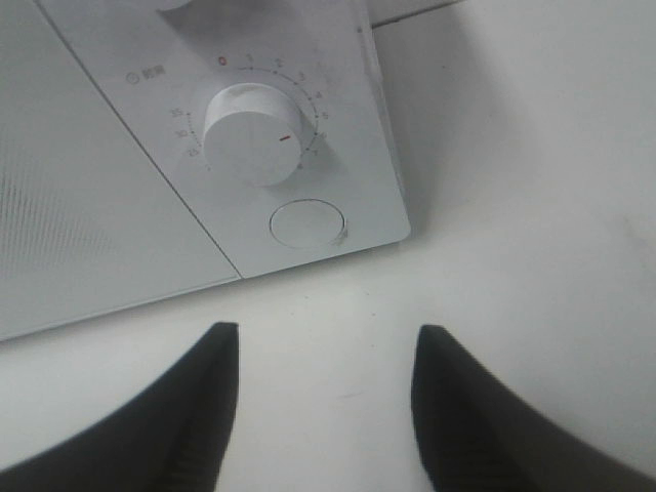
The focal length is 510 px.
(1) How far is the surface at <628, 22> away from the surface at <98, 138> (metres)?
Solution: around 0.35 m
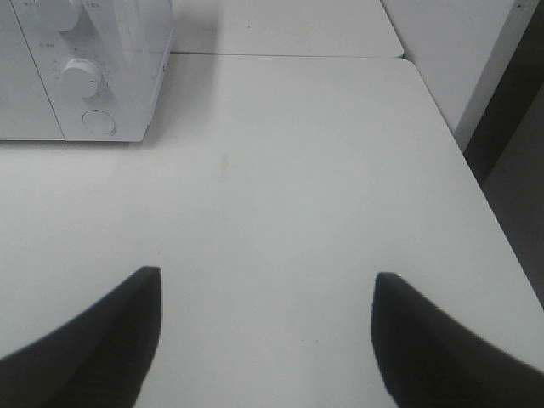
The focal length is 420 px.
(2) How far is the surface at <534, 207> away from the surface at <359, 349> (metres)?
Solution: around 0.93 m
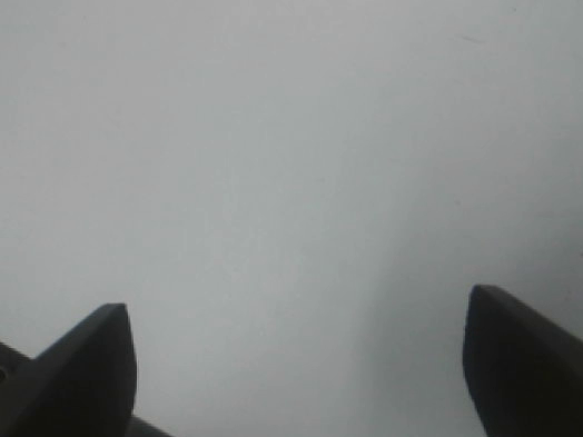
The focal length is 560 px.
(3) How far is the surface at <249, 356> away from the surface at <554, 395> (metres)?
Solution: around 0.21 m
